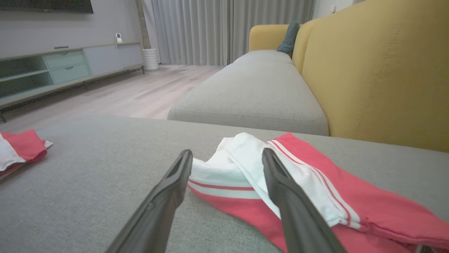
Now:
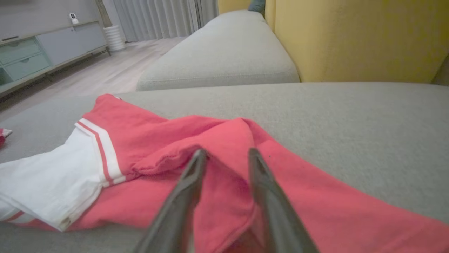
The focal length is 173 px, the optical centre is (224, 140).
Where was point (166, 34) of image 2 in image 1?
[196, 61]
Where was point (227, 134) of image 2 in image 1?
hidden
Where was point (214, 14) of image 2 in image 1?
[244, 50]
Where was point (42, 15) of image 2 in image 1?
[92, 31]
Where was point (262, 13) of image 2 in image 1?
[290, 55]
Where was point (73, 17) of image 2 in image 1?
[118, 36]
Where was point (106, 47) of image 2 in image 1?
[142, 66]
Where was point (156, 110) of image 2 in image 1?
[194, 149]
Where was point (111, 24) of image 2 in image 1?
[149, 46]
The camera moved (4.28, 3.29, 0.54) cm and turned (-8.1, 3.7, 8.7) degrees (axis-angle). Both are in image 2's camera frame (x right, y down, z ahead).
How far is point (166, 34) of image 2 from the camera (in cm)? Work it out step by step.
Match in image 1: (196, 61)
Lens distortion: small
Without the rotation = (196, 61) rotated by (8.1, -3.7, -8.7) degrees = (167, 34)
Shift in x = 167 - 166 = 1 px, too small to triangulate
Depth ≈ 338.7 cm
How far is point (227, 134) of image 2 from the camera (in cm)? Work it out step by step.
Match in image 1: hidden, so can't triangulate
Depth ≈ 15.3 cm
